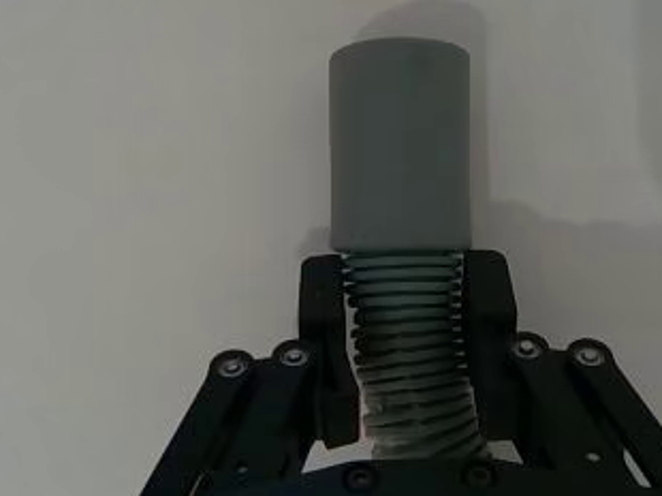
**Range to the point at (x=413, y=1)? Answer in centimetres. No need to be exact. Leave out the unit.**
18

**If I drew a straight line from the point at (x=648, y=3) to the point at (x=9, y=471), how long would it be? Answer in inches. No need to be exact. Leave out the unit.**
7

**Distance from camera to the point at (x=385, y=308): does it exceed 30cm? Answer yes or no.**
No.

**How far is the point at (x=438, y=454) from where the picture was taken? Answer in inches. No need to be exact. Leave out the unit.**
7

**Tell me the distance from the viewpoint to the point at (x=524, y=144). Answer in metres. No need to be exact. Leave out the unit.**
0.18

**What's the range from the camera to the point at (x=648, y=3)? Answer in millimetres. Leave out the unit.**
171

